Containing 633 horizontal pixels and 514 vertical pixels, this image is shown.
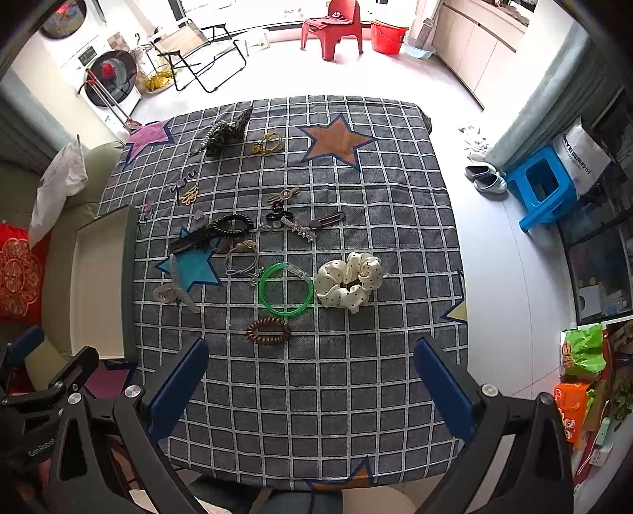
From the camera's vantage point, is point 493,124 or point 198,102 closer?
point 493,124

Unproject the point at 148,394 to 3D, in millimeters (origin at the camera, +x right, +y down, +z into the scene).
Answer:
(-59, 45, 66)

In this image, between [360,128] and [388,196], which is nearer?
[388,196]

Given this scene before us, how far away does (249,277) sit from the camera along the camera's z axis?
355 mm

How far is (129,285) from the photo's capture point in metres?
0.344

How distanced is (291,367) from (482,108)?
6.770 ft

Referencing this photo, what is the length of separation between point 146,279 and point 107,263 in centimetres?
12.6

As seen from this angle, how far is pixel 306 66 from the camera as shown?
1.308 m

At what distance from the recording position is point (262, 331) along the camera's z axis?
0.333 m

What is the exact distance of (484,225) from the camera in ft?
3.088

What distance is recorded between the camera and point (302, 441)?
29.1 cm

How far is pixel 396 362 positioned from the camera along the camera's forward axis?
0.314m

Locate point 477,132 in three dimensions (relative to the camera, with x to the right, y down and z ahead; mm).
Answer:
(1067, -876, 1086)

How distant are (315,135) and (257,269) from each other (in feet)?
0.918

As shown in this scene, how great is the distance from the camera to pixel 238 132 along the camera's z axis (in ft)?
1.280

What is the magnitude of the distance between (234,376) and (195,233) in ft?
0.776

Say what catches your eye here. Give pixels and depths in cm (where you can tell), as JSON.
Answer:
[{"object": "green bangle", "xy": [285, 290]}, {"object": "empty white tray", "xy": [96, 285]}, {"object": "white dotted scrunchie", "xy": [349, 281], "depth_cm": 33.1}, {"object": "brown coil hair tie", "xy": [269, 331]}]
